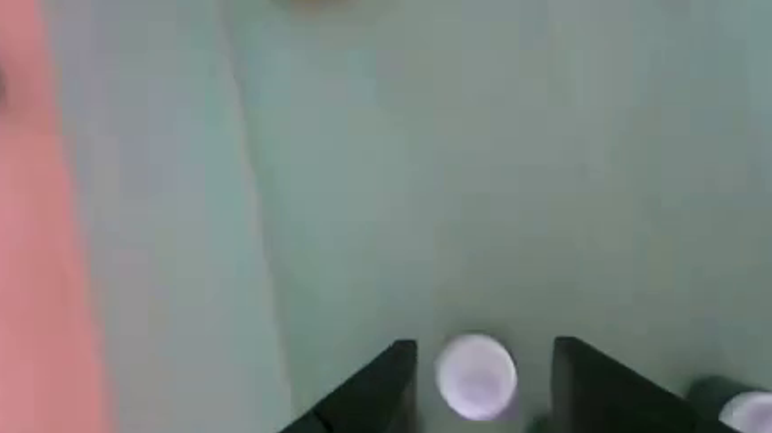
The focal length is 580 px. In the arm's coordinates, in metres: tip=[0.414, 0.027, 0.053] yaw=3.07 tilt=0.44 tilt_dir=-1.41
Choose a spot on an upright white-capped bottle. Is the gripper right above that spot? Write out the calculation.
Upright white-capped bottle: at (478, 375)
Going straight down, the gripper lands at: (495, 351)
Error right in the picture ≈ -0.004 m
Error up in the picture ≈ -0.005 m
Picture right, in the arm's axes = (cos(yaw), sin(yaw)) = (cos(3.07), sin(3.07)) = (-0.997, 0.072)
Picture up, in the arm's axes = (-sin(yaw), cos(yaw)) = (-0.072, -0.997)
Move = error right · picture right + error up · picture up = -0.004 · (-0.997, 0.072) + (-0.005) · (-0.072, -0.997) = (0.004, 0.005) m
Goal = tip + move = (0.414, 0.027) + (0.004, 0.005) = (0.418, 0.032) m
Length of the move = √(0.004² + 0.005²) = 0.006 m
Lined up (within 0.02 m)? 0.006 < 0.02, so yes
